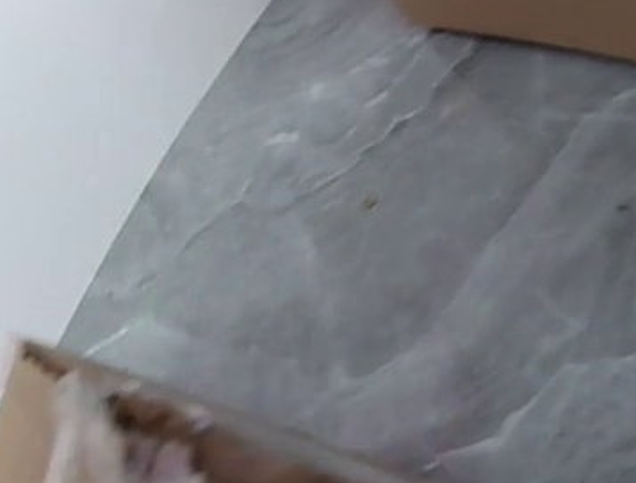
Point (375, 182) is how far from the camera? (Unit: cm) 33.8 centimetres
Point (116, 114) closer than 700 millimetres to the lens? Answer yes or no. yes
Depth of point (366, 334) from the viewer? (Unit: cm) 30.7 centimetres
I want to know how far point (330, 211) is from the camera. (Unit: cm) 34.8 centimetres
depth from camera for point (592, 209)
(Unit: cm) 26.4 centimetres
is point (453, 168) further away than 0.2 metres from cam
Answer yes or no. yes
